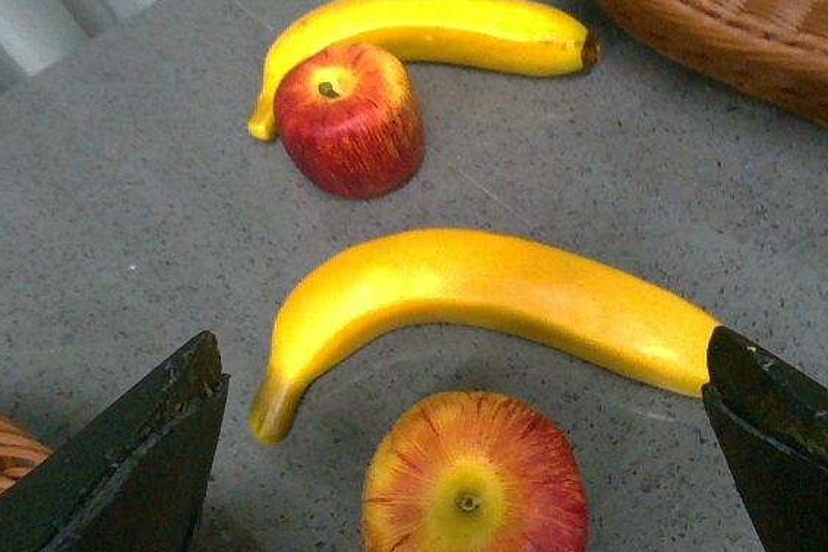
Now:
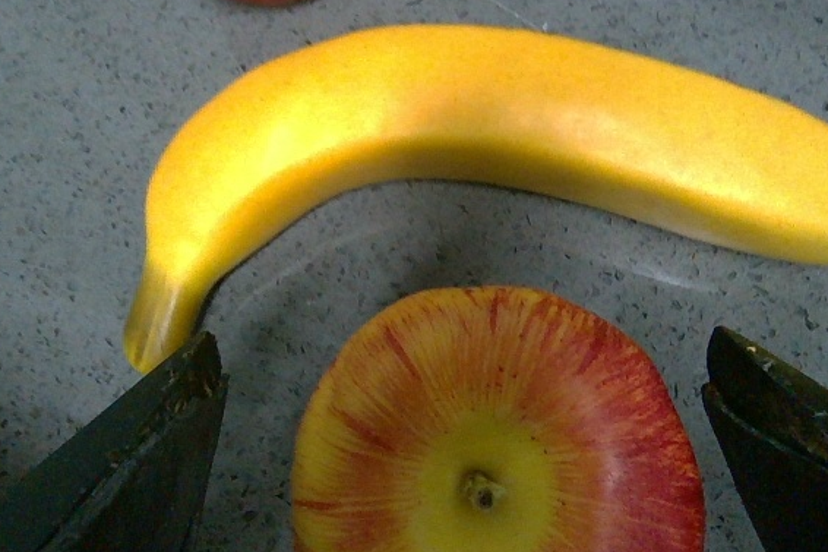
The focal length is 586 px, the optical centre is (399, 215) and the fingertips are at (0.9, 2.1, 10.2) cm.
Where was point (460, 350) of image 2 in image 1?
[460, 422]
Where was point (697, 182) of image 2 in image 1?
[616, 338]
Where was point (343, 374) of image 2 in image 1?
[397, 432]
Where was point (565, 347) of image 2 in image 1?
[515, 425]
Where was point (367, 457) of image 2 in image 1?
[409, 475]
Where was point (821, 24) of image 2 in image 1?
[721, 234]
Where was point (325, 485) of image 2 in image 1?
[385, 489]
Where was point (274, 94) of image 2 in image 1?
[360, 266]
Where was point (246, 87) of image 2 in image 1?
[342, 259]
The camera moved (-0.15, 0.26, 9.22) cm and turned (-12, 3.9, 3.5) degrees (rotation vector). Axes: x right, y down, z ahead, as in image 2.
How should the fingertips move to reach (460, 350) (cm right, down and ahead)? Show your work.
In image 1: (460, 422)
Lens distortion: small
Corrected for the turn = (460, 422) rotated by (12, -3.9, -3.5) degrees = (426, 288)
Shift in y = 288 - 350 = -62 px
Pixels from centre = 288 - 215 = 73 px
Depth = (focal length * move down - pixels from centre * move ahead) / shift = (586 * 0.26 - 73 * 9.22) / (-62) = (152.36 - 673.06) / (-62) = -520.7 / (-62) = 8.4 cm
Right of the camera = (x - centre x) * depth / focal length = (460 - 399) * 8.4 / 586 = 0.9 cm
Down from the camera = (y - centre y) * depth / focal length = (350 - 215) * 8.4 / 586 = 1.9 cm
From the fingertips = (right, down, depth) - fingertips = (0.9, 1.9, 8.4) - (0.9, 2.1, 10.2) = (0.0, -0.2, -1.8) cm
Would closing now pinch that exact spot? maybe
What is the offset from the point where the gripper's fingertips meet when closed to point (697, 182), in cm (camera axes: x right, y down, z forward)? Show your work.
In image 1: (616, 338)
Lens distortion: small
Corrected for the turn = (616, 338) rotated by (12, -3.9, -3.5) degrees = (571, 201)
Shift in x = 571 - 697 = -126 px
Pixels from centre = 571 - 399 = 172 px
Depth = (focal length * move right - pixels from centre * move ahead) / shift = (586 * (-0.15) - 172 * 9.22) / (-126) = (-87.9 - 1585.84) / (-126) = -1673.74 / (-126) = 13.3 cm
Right of the camera = (x - centre x) * depth / focal length = (697 - 399) * 13.3 / 586 = 6.8 cm
Down from the camera = (y - centre y) * depth / focal length = (182 - 215) * 13.3 / 586 = -0.7 cm
From the fingertips = (right, down, depth) - fingertips = (6.8, -0.7, 13.3) - (0.9, 2.1, 10.2) = (5.9, -2.8, 3.1) cm
Would closing now pinch that exact spot? no
